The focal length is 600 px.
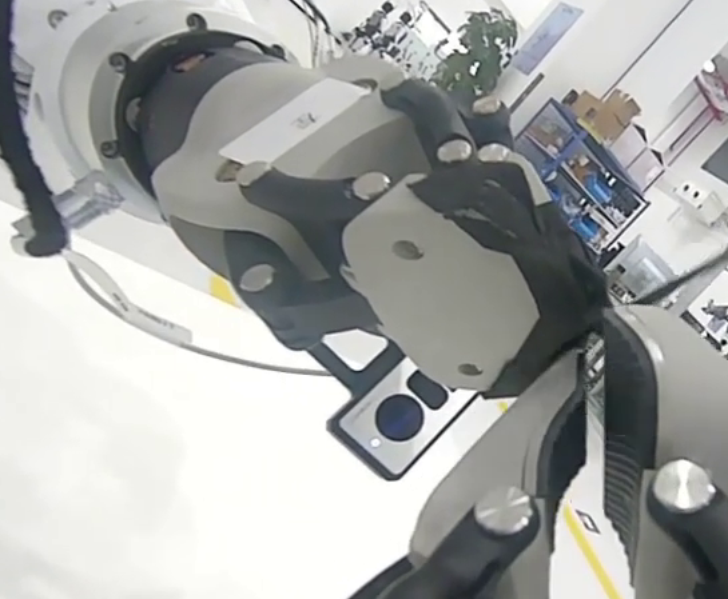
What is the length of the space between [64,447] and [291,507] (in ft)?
0.45

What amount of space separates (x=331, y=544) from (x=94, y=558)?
150 mm

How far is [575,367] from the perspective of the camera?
0.366 feet

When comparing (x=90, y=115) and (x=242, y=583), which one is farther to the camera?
(x=242, y=583)

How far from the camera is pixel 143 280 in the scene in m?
0.60

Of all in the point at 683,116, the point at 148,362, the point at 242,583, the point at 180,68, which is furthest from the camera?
the point at 683,116

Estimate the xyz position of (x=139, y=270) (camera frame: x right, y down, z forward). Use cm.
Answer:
(-17.0, -2.1, 61.0)

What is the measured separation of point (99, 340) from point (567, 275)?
436mm

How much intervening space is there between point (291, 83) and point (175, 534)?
0.959 feet

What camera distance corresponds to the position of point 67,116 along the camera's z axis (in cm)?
24.5

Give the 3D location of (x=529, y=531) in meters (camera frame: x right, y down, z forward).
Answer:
(0.022, 0.032, 0.077)

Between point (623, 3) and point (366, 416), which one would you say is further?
point (623, 3)

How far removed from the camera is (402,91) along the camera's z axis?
16.8cm

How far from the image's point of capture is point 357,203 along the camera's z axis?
0.15 metres

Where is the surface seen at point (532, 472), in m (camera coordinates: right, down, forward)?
(0.026, 0.027, 0.089)

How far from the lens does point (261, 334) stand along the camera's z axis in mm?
645

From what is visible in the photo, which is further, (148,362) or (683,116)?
(683,116)

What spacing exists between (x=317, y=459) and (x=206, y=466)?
101 millimetres

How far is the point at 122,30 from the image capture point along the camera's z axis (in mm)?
239

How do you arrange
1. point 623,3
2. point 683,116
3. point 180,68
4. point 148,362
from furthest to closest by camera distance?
point 683,116 > point 623,3 > point 148,362 > point 180,68

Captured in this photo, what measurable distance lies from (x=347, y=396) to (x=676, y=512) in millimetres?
586

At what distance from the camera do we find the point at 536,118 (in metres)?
4.87

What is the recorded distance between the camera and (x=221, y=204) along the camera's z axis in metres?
0.17
